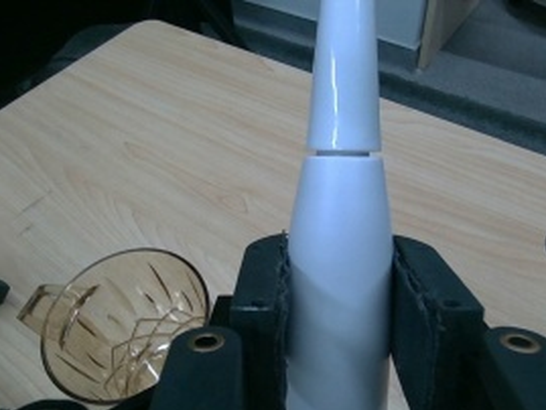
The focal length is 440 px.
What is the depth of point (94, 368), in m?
0.234
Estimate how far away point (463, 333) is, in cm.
7.3
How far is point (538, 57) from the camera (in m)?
1.379
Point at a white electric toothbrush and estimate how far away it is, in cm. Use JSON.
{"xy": [342, 242], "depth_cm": 8.6}
